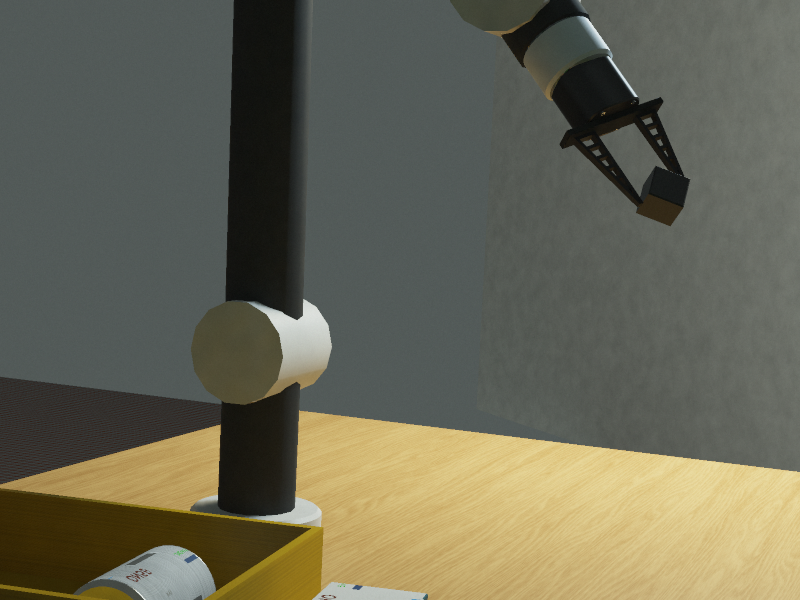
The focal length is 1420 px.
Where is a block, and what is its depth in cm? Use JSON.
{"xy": [663, 195], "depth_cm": 121.2}
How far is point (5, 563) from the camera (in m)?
1.25
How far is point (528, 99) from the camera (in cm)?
593.8
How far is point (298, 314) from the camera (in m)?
1.37
